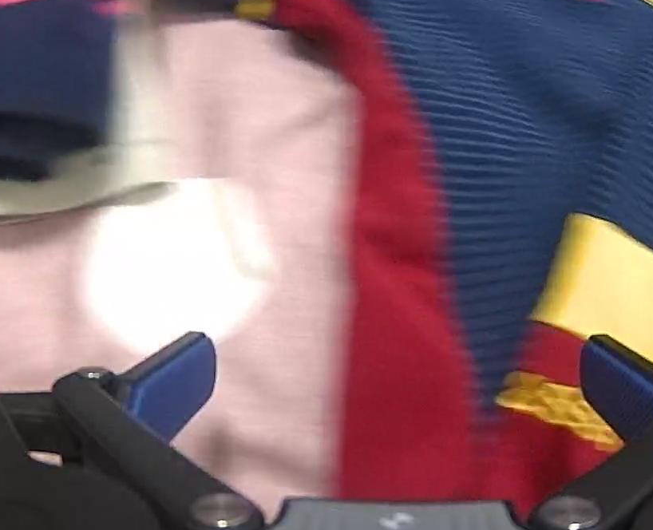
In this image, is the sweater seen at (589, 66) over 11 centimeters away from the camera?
yes
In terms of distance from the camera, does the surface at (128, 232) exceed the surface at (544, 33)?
no
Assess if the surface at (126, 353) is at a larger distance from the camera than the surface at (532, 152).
no
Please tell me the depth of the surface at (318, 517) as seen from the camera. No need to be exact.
about 6 centimeters
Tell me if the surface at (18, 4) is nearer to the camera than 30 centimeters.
yes
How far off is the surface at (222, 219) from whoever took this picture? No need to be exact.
about 22 centimeters
